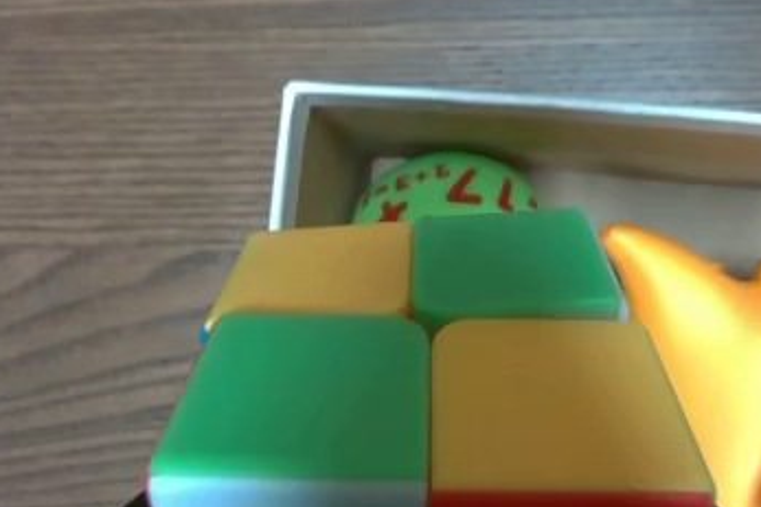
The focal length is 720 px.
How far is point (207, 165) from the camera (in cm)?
26.4
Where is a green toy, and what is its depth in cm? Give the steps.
Location: (448, 183)
Edge pixels: (367, 191), (524, 177)
Apparent size = √((524 − 367)² + (191 − 177)²) = 158 px
True size ≈ 4.5 cm
Distance = focal length × true size / apparent size = 720 × 4.5 / 158 = 20.5 cm
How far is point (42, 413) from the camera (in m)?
0.27
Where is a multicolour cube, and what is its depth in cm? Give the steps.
Location: (428, 466)
Edge pixels: (174, 417), (683, 417)
Apparent size = 683 − 174 = 509 px
True size ≈ 5.0 cm
Distance = focal length × true size / apparent size = 720 × 5.0 / 509 = 7.1 cm
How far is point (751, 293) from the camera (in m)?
0.19
